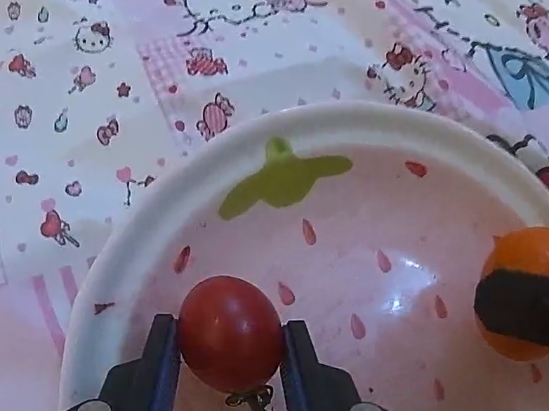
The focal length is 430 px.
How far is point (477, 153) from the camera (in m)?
0.145
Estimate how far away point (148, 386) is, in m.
0.087
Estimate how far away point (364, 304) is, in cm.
14.5
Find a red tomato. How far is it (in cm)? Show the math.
Position in the image: (230, 331)
Edge pixels: (219, 392), (243, 279)
Size in the image = √((243 - 219)² + (392 - 279)²) = 116 px
Actual size ≈ 3.1 cm
Distance from the camera = focal length · actual size / size in the image = 430 · 3.1 / 116 = 11.5 cm
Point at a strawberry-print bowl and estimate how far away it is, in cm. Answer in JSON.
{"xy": [365, 130], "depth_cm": 14.9}
